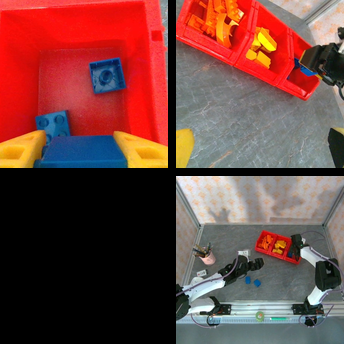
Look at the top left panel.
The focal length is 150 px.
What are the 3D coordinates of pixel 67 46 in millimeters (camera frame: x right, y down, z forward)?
(-19, -42, 166)

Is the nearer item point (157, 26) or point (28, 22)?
point (157, 26)

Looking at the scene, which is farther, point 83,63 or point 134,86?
point 83,63

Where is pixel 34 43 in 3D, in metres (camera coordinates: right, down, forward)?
(-0.053, -0.042, 0.152)

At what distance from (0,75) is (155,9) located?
4.47 inches

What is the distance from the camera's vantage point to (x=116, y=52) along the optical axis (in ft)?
0.559

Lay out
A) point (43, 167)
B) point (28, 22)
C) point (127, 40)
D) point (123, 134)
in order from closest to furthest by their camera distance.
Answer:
point (43, 167)
point (123, 134)
point (28, 22)
point (127, 40)

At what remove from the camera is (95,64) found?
14.8 centimetres

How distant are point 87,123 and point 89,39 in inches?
3.54

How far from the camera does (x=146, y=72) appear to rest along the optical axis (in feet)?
0.323

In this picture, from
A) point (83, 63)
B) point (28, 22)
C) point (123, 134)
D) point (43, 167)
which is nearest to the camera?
point (43, 167)

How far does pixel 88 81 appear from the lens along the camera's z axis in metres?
0.168

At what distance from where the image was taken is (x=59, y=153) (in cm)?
6.8

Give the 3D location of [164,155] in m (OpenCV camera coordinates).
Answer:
(0.036, 0.032, 0.065)

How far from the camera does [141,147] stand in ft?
0.232

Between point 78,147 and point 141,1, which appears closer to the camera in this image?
point 78,147

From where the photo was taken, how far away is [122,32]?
13.3cm

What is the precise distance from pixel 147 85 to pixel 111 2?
2.40 inches

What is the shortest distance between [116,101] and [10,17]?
0.418ft

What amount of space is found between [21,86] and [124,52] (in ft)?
0.357

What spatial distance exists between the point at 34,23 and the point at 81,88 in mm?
83

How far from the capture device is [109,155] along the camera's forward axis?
66 mm

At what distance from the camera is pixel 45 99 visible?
167 mm
